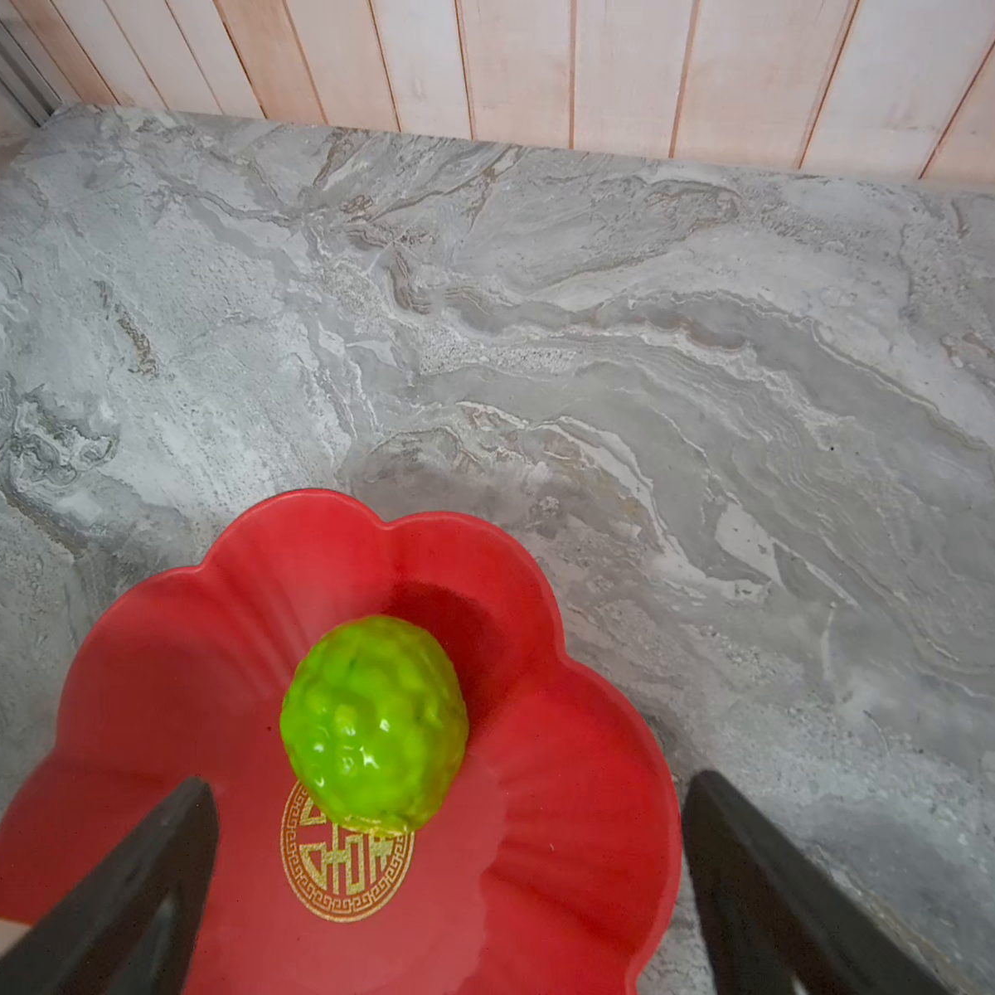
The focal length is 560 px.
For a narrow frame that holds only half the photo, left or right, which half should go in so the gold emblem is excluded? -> right
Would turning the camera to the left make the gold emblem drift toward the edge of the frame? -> no
